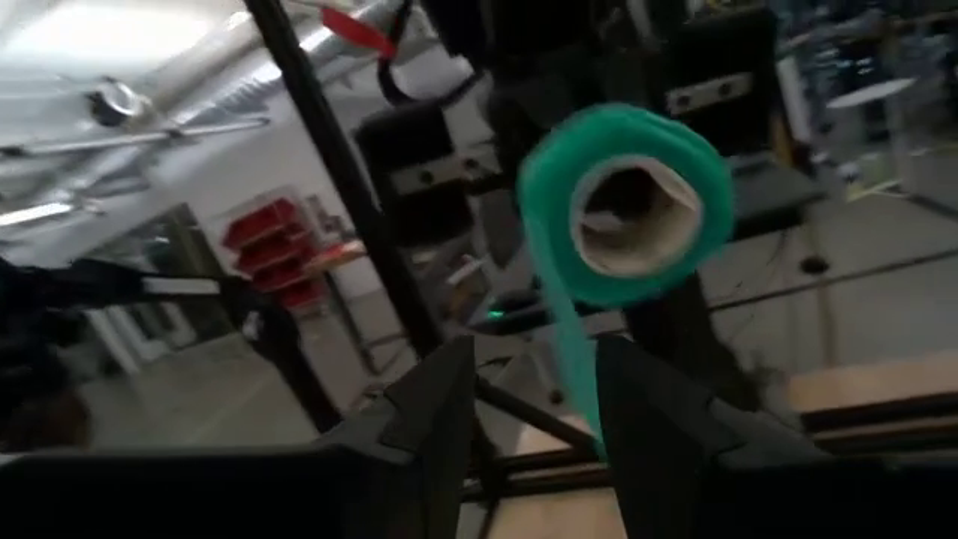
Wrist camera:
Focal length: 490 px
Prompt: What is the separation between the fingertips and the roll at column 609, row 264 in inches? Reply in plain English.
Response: Estimated at 1.4 inches.

